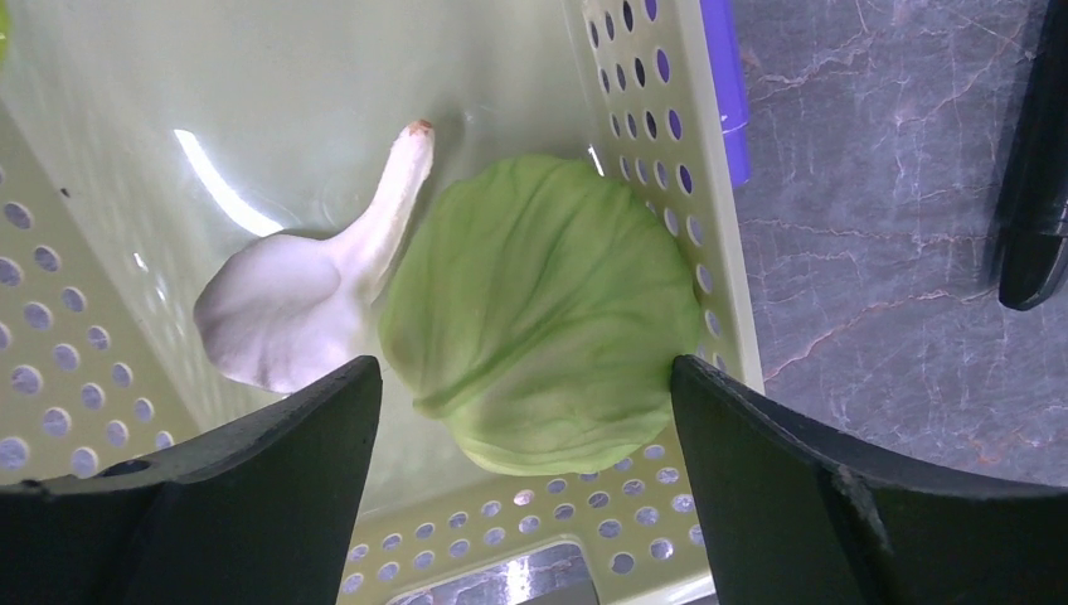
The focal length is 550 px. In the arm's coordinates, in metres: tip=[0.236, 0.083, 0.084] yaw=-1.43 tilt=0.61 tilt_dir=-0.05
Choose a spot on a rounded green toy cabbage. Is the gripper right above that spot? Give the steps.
Rounded green toy cabbage: pixel (539, 324)
Where the gripper would land: (525, 365)
Offset right in the picture: about 0.003 m
Offset up in the picture: about 0.014 m
Picture right, in the arm's axes = (cos(yaw), sin(yaw)) = (cos(-1.43), sin(-1.43)) = (0.140, -0.990)
Picture up, in the arm's axes = (-sin(yaw), cos(yaw)) = (0.990, 0.140)
Move = offset right * picture right + offset up * picture up = 0.003 * (0.140, -0.990) + 0.014 * (0.990, 0.140) = (0.014, -0.001) m
Goal = tip + move = (0.236, 0.083) + (0.014, -0.001) = (0.250, 0.082) m
Distance to move = sqrt(0.014^2 + (-0.001)^2) = 0.014 m
Lined up (within 0.02 m)? 0.014 < 0.02, so yes
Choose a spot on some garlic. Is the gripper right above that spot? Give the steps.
Garlic: pixel (284, 309)
Where the gripper would land: (525, 365)
Offset right in the picture: about -0.076 m
Offset up in the picture: about 0.006 m
Picture right, in the arm's axes = (cos(yaw), sin(yaw)) = (cos(-1.43), sin(-1.43)) = (0.140, -0.990)
Picture up, in the arm's axes = (-sin(yaw), cos(yaw)) = (0.990, 0.140)
Move = offset right * picture right + offset up * picture up = -0.076 * (0.140, -0.990) + 0.006 * (0.990, 0.140) = (-0.005, 0.076) m
Goal = tip + move = (0.236, 0.083) + (-0.005, 0.076) = (0.231, 0.159) m
Distance to move = sqrt((-0.005)^2 + 0.076^2) = 0.076 m
Lined up (within 0.02 m)? 0.076 >= 0.02, so no
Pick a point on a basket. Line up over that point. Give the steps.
Basket: pixel (291, 85)
Where the gripper would land: (525, 365)
Offset right in the picture: about -0.073 m
Offset up in the picture: about 0.078 m
Picture right, in the arm's axes = (cos(yaw), sin(yaw)) = (cos(-1.43), sin(-1.43)) = (0.140, -0.990)
Picture up, in the arm's axes = (-sin(yaw), cos(yaw)) = (0.990, 0.140)
Move = offset right * picture right + offset up * picture up = -0.073 * (0.140, -0.990) + 0.078 * (0.990, 0.140) = (0.067, 0.083) m
Goal = tip + move = (0.236, 0.083) + (0.067, 0.083) = (0.303, 0.166) m
Distance to move = sqrt(0.067^2 + 0.083^2) = 0.107 m
Lined up before the move (within 0.02 m)? 0.107 >= 0.02, so no
